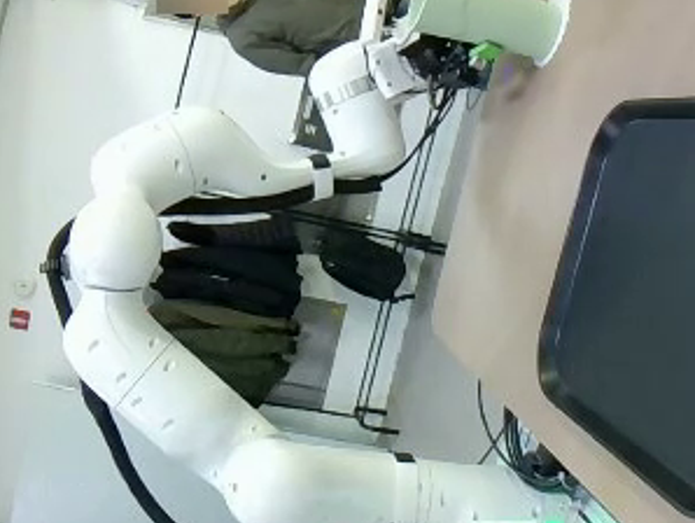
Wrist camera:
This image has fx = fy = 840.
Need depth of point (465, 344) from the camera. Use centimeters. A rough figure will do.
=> 100 cm
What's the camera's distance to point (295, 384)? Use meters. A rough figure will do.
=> 4.48 m
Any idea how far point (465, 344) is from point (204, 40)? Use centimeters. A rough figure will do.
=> 364 cm
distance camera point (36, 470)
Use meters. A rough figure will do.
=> 4.09 m
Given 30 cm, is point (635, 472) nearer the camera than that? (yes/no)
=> no
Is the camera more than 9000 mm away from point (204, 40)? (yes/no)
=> no
